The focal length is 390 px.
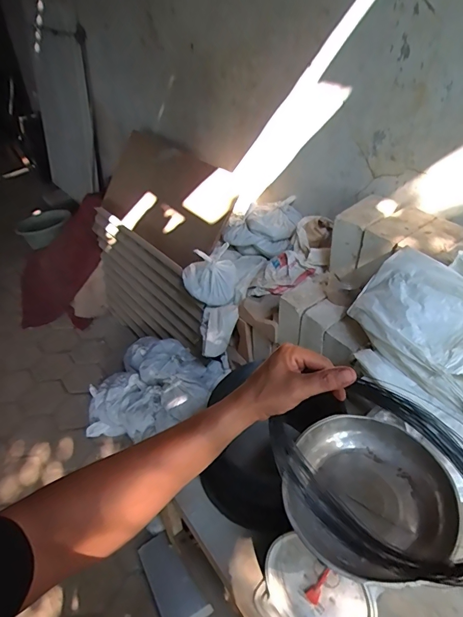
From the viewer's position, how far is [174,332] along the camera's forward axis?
1.829 m

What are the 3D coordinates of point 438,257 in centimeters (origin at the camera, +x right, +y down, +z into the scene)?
(51.1, -12.6, 95.8)

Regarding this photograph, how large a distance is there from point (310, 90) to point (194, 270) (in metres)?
0.728

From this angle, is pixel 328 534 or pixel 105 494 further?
pixel 328 534

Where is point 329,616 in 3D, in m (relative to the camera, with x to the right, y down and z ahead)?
(0.159, 0.502, 0.633)

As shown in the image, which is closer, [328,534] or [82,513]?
[82,513]

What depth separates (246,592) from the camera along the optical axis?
2.388 feet

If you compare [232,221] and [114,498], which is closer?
[114,498]

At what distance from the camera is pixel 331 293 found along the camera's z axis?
1.155 metres

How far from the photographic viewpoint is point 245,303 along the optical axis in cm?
137.8

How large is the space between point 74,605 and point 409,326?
55.39 inches

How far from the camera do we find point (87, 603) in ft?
4.308

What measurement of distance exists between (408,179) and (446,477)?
2.938ft

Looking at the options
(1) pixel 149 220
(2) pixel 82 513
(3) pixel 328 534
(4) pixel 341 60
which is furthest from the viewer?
(1) pixel 149 220

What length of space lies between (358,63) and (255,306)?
2.624ft

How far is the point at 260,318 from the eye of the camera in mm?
1322

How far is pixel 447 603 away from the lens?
710mm

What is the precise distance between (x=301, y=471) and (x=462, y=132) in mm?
962

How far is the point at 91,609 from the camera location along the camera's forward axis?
1.306 m

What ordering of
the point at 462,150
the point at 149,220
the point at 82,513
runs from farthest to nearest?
1. the point at 149,220
2. the point at 462,150
3. the point at 82,513

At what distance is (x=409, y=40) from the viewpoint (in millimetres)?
1026

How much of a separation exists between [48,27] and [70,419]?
192.8 cm

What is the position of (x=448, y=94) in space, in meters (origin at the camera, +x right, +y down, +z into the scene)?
(0.560, -0.552, 1.002)
